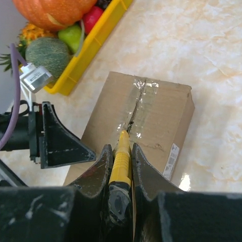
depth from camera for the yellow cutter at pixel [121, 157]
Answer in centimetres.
Looks like 11.5 cm.

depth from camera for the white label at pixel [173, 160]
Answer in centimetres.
Looks like 33.4 cm.

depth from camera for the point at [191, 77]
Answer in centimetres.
Looks like 42.7 cm.

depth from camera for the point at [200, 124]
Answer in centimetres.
Looks like 39.0 cm.

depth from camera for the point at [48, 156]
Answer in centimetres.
Looks like 30.1 cm.

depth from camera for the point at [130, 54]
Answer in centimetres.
Looks like 51.4 cm.

